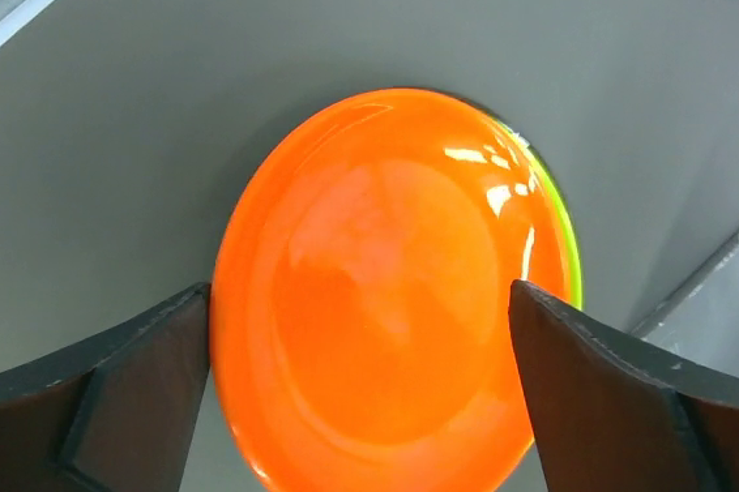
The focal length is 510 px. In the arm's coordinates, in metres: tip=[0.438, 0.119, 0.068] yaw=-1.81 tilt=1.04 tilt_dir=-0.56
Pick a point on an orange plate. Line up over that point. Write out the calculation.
Orange plate: pixel (384, 229)
Going straight down, the gripper lands at: (327, 292)
Gap right in the image ≈ 0.020 m
Gap up in the image ≈ 0.021 m
Image right, in the arm's axes = (cos(yaw), sin(yaw)) = (cos(-1.81), sin(-1.81)) = (-0.237, -0.972)
Image up, in the arm's axes = (-sin(yaw), cos(yaw)) = (0.972, -0.237)
Move = gap right × image right + gap up × image up = 0.020 × (-0.237, -0.972) + 0.021 × (0.972, -0.237) = (0.016, -0.024) m
Goal = tip + move = (0.438, 0.119) + (0.016, -0.024) = (0.454, 0.095) m
Distance to move = √(0.016² + (-0.024)²) = 0.029 m
Lined up before the move (within 0.02 m)? 0.029 ≥ 0.02, so no
